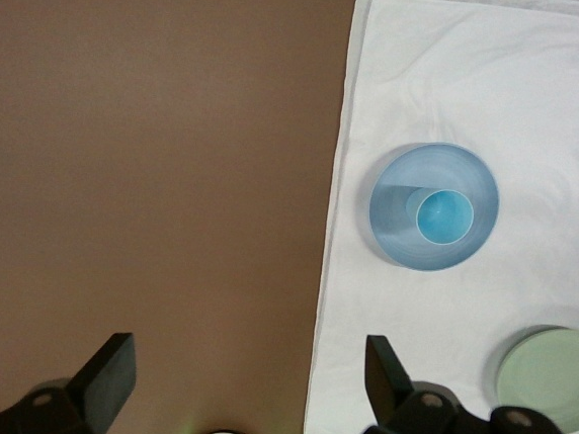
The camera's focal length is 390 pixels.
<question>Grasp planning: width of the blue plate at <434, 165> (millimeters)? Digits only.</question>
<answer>200</answer>
